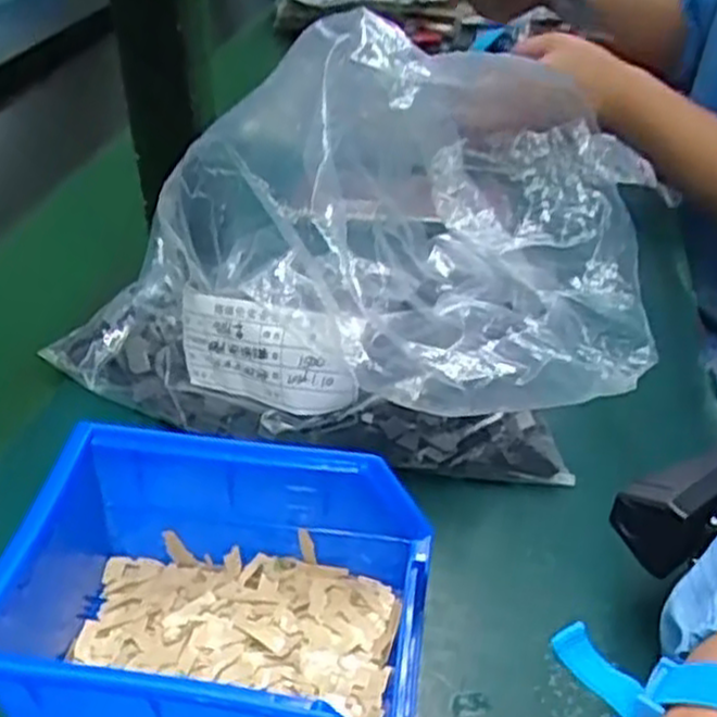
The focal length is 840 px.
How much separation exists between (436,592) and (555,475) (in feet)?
0.316

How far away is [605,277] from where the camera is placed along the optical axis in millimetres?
423

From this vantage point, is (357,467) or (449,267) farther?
(449,267)

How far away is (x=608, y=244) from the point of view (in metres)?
0.432

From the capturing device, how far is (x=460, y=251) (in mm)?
418

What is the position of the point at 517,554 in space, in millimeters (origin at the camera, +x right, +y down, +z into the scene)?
(72, 88, 373)

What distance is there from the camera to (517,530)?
1.259ft

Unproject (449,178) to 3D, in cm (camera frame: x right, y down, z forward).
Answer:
(5.1, -10.1, 47.5)

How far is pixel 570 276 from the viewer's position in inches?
16.72

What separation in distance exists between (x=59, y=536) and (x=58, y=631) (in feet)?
0.125

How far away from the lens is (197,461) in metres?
0.317

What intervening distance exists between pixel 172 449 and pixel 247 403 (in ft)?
0.297

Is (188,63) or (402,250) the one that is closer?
(402,250)

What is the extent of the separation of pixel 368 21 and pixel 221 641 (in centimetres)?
25.9

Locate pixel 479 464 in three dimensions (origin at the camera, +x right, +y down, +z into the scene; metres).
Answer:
(0.058, 0.051, 0.401)

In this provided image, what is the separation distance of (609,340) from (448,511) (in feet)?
0.362

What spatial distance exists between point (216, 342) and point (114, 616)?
137mm

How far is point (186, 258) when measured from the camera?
0.426m

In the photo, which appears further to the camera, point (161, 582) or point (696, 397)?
point (696, 397)

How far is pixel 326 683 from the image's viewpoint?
300 mm

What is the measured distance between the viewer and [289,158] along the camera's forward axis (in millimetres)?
367

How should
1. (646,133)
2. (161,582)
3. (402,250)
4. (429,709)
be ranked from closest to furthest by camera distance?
(429,709) < (161,582) < (402,250) < (646,133)

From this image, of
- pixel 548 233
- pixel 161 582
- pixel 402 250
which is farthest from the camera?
pixel 548 233
